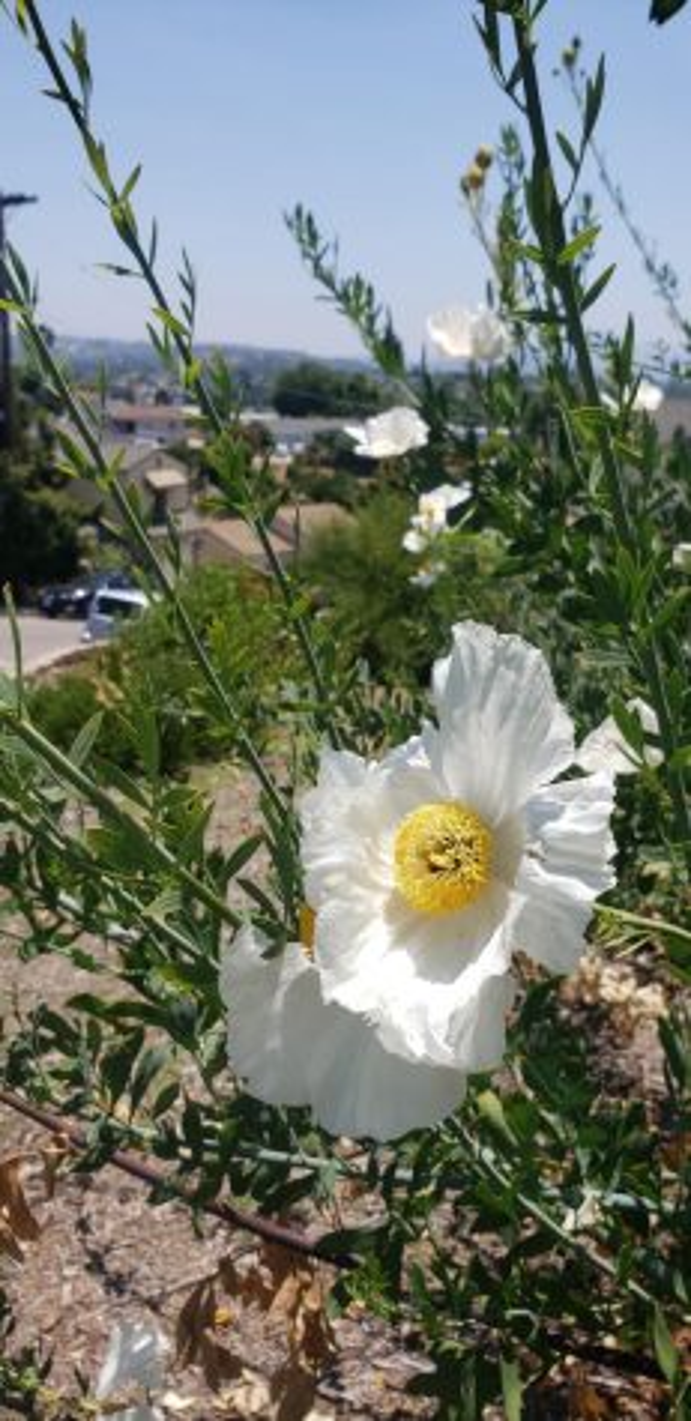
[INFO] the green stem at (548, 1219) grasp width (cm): 0.5
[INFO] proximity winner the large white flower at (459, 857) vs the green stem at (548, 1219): large white flower
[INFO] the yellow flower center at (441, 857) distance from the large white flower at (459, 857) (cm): 0.5
